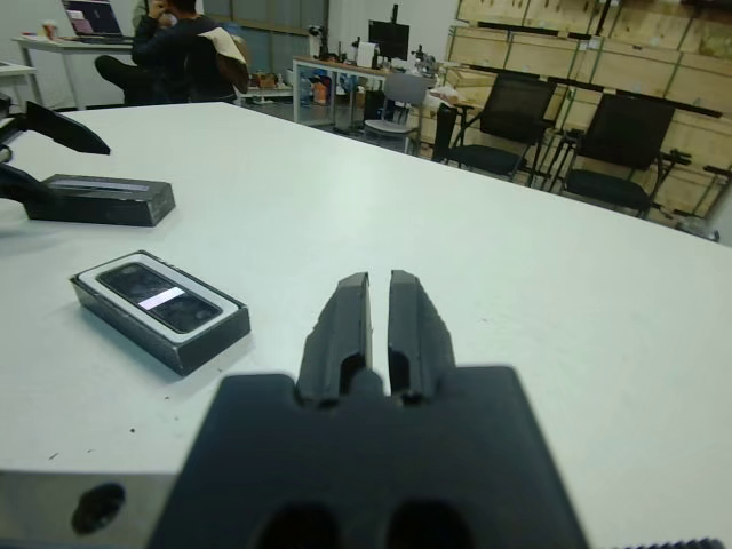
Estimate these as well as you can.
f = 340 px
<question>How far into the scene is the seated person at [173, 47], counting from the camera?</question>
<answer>~173.4 cm</answer>
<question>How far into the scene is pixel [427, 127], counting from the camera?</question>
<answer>~252.7 cm</answer>
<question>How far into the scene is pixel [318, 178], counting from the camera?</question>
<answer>~48.3 cm</answer>
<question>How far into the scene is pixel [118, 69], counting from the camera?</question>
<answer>~177.2 cm</answer>
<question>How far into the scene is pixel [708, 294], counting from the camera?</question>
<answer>~34.4 cm</answer>
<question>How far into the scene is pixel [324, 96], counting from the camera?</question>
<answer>~376.9 cm</answer>
